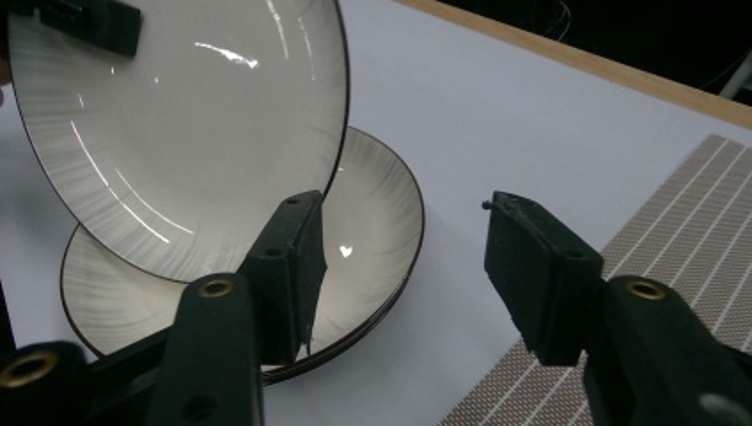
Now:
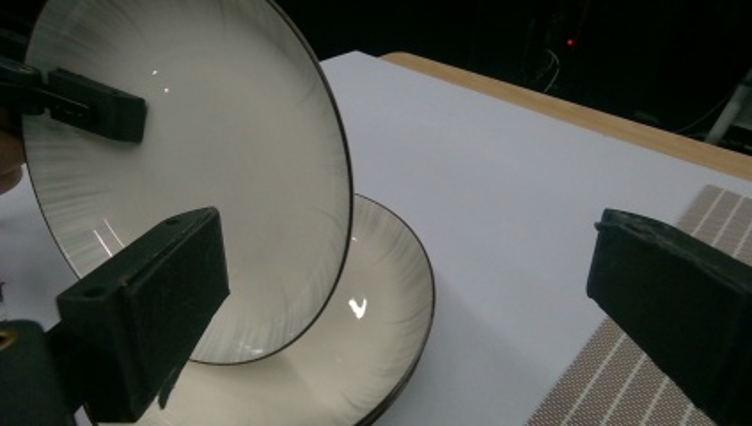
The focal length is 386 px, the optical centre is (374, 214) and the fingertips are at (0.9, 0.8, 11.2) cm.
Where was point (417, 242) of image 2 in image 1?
[410, 175]
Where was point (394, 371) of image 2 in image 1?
[378, 297]
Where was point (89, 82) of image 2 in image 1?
out of view
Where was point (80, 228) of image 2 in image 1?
[66, 146]
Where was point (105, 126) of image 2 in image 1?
[98, 35]
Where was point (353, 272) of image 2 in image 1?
[343, 207]
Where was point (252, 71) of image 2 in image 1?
out of view
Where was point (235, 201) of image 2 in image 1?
[229, 122]
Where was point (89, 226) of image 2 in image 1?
[76, 145]
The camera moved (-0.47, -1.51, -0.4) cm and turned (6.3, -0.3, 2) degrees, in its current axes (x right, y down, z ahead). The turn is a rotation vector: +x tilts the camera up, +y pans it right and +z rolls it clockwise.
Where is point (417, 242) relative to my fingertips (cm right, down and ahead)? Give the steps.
In image 1: (410, 175)
Lens distortion: small
Without the rotation = (410, 175) rotated by (-6.3, 0.3, -2) degrees = (411, 216)
Disparity in y = 216 - 242 = -26 px
Pixels from centre = 216 - 214 = 2 px
Depth = (focal length * move down - pixels from centre * move ahead) / disparity = (386 * (-1.51) - 2 * (-0.4)) / (-26) = (-582.86 - (-0.8)) / (-26) = -582.06 / (-26) = 22.4 cm
Right of the camera = (x - centre x) * depth / focal length = (417 - 374) * 22.4 / 386 = 2.5 cm
Down from the camera = (y - centre y) * depth / focal length = (242 - 214) * 22.4 / 386 = 1.6 cm
Offset = (right, down, depth) - fingertips = (2.5, 1.6, 22.4) - (0.9, 0.8, 11.2) = (1.6, 0.8, 11.2) cm
Is that point where the fingertips would close? no
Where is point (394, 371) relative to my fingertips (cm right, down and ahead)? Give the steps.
In image 1: (378, 297)
Lens distortion: small
Without the rotation = (378, 297) rotated by (-6.3, 0.3, -2) degrees = (384, 342)
Disparity in y = 342 - 371 = -29 px
Pixels from centre = 342 - 214 = 128 px
Depth = (focal length * move down - pixels from centre * move ahead) / disparity = (386 * (-1.51) - 128 * (-0.4)) / (-29) = (-582.86 - (-51.2)) / (-29) = -531.66 / (-29) = 18.3 cm
Right of the camera = (x - centre x) * depth / focal length = (394 - 374) * 18.3 / 386 = 0.9 cm
Down from the camera = (y - centre y) * depth / focal length = (371 - 214) * 18.3 / 386 = 7.4 cm
Offset = (right, down, depth) - fingertips = (0.9, 7.4, 18.3) - (0.9, 0.8, 11.2) = (0.0, 6.6, 7.1) cm
Is that point where the fingertips would close? no
